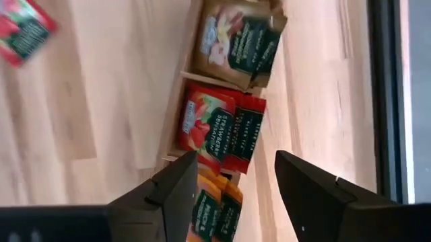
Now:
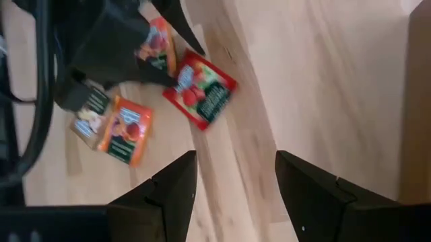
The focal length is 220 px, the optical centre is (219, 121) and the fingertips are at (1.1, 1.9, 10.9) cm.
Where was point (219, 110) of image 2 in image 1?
[34, 48]
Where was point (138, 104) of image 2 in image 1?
out of view
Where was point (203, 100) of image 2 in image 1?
[16, 34]
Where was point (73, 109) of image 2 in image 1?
out of view
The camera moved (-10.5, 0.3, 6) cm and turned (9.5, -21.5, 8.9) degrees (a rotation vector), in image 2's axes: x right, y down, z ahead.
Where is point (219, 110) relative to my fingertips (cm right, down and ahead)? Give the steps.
In image 1: (34, 48)
Lens distortion: small
Without the rotation = (34, 48) rotated by (-9.5, 21.5, -8.9) degrees = (144, 114)
Disparity in x = 144 - 219 = -75 px
Pixels from centre = 144 - 219 = -75 px
Depth = (focal length * move right - pixels from centre * move ahead) / disparity = (220 * (-10.5) - (-75) * 6) / (-75) = (-2310 - (-450)) / (-75) = -1860 / (-75) = 24.8 cm
Right of the camera = (x - centre x) * depth / focal length = (219 - 219) * 24.8 / 220 = 0.0 cm
Down from the camera = (y - centre y) * depth / focal length = (110 - 121) * 24.8 / 220 = -1.2 cm
Offset = (right, down, depth) - fingertips = (0.0, -1.2, 24.8) - (1.1, 1.9, 10.9) = (-1.1, -3.1, 13.9) cm
Between the fingers? no
